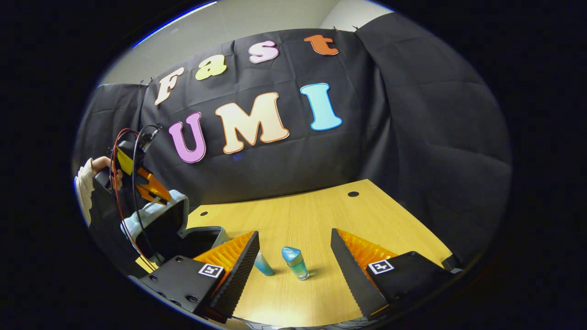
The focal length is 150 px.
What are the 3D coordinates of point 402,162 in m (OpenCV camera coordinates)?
(0.672, -0.048, 0.726)

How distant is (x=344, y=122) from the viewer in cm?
71.9

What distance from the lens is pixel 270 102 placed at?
705mm

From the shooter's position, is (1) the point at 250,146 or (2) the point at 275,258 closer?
(2) the point at 275,258

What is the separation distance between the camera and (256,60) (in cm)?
65.9

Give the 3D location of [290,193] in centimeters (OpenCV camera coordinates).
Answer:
(-1.5, 14.5, 80.6)

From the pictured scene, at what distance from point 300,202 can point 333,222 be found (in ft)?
0.760

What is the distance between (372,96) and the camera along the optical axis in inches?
27.30

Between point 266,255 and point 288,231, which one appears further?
point 288,231

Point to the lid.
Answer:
(176,201)

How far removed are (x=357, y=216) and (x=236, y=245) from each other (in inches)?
19.45

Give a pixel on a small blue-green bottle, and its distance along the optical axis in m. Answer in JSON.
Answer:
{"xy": [296, 263], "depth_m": 0.221}

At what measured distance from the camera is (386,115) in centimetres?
71.7

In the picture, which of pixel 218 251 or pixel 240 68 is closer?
pixel 218 251

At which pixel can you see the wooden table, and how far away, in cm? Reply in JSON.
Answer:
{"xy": [320, 215], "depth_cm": 56.1}

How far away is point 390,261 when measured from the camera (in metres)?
0.063

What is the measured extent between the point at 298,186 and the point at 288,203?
0.127 metres

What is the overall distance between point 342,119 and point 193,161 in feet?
2.939

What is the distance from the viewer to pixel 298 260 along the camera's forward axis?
22.1 cm

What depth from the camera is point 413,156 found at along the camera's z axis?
63.1 centimetres
